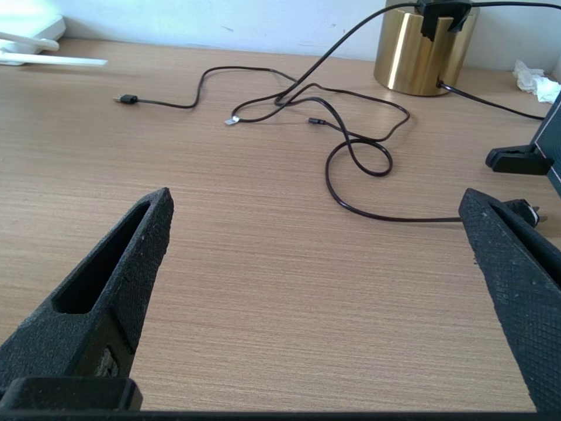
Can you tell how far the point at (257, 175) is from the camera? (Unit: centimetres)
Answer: 38.6 cm
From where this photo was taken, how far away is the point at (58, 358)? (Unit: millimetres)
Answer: 65 mm
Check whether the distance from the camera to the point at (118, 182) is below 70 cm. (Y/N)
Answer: Y
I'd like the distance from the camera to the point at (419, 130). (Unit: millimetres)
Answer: 461 mm
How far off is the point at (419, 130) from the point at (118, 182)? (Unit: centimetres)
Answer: 34.9 cm
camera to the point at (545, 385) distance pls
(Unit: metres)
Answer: 0.080 m
